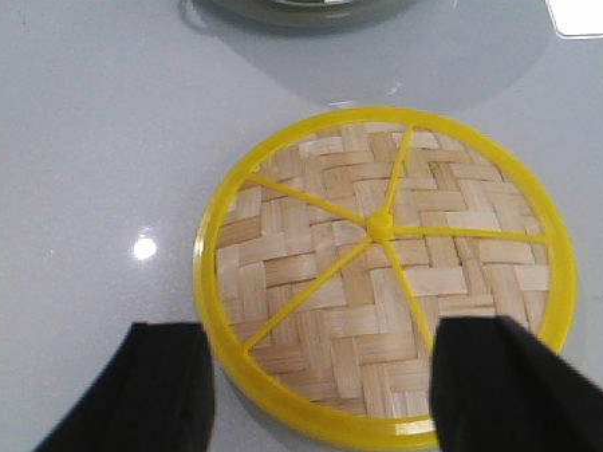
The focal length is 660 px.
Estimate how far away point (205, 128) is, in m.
0.474
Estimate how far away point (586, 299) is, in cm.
39.2
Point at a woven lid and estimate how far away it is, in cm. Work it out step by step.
Location: (370, 224)
Edges: (234, 381), (517, 162)
Span in the image = sqrt((517 - 234)^2 + (381 - 162)^2) = 358 px
Real span ≈ 22.1 cm
Distance = focal length * real span / span in the image = 660 * 22.1 / 358 = 40.7 cm
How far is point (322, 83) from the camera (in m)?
0.494
